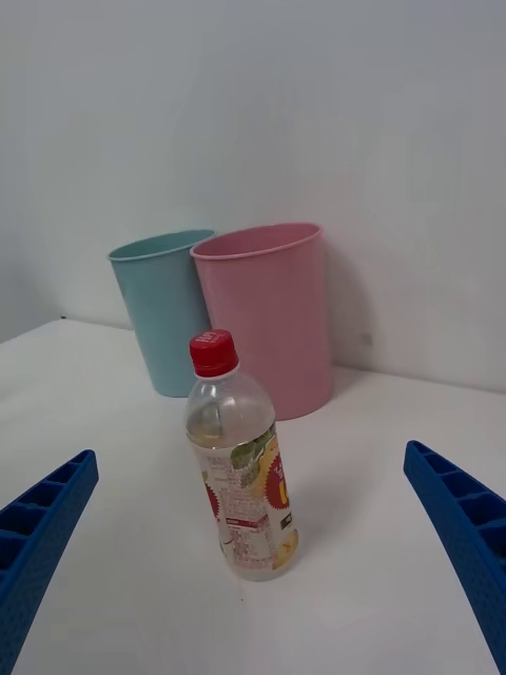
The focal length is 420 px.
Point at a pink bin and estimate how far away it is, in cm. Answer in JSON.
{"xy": [268, 315], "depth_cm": 47.8}
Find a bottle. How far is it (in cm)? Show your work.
Position in the image: (241, 464)
Opposite edges: (199, 465), (277, 446)
Apparent span = sqrt((277 - 199)^2 + (465 - 446)^2) = 80 px
Real span ≈ 5.9 cm
Depth = focal length * real span / apparent span = 420 * 5.9 / 80 = 31.0 cm
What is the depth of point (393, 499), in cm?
39.5
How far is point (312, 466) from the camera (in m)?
0.455
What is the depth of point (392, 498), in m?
0.396
